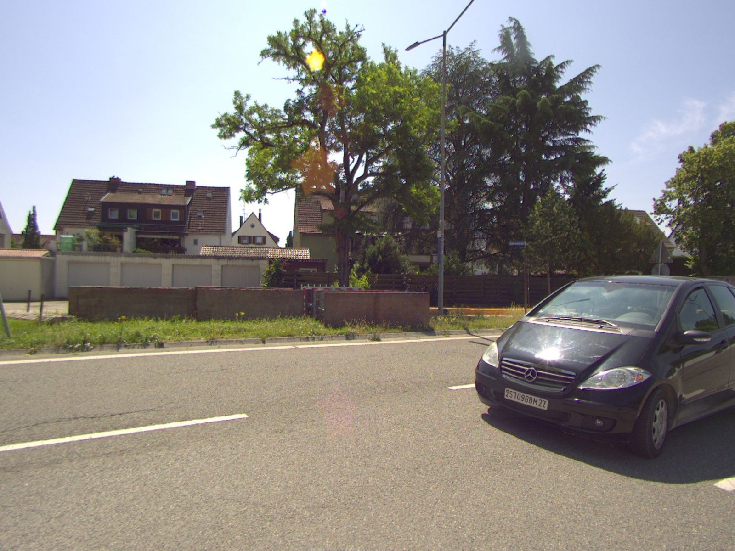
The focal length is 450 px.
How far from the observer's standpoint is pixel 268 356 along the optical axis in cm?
759

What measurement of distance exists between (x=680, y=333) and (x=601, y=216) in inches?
1147

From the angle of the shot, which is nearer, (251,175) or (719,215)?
(251,175)

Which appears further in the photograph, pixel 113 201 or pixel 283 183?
pixel 113 201

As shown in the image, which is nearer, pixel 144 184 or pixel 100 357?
pixel 100 357

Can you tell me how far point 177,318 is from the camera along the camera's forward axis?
9.71 meters

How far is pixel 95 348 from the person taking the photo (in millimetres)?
7660

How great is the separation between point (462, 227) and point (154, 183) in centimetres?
3514

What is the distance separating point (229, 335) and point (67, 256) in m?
22.5

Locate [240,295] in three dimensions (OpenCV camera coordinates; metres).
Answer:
(-3.51, 0.54, 12.28)

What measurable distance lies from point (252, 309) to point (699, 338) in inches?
405

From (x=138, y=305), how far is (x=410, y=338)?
7.01 metres

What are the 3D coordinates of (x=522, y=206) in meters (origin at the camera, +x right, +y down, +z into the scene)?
(10.61, -4.57, 31.76)

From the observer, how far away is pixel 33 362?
6.47 metres

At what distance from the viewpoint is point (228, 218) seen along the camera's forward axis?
53674 millimetres

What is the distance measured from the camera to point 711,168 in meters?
26.2

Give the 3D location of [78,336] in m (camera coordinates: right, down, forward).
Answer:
(-5.23, 1.07, 7.91)

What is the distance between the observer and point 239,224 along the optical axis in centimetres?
7360

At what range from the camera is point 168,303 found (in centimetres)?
1166

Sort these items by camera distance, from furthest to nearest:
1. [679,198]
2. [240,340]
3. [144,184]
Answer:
[144,184] > [679,198] > [240,340]

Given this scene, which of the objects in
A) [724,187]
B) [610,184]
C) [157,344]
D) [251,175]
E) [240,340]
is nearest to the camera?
[157,344]

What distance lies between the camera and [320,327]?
10.5 metres

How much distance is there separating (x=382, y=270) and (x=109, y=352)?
1942 cm
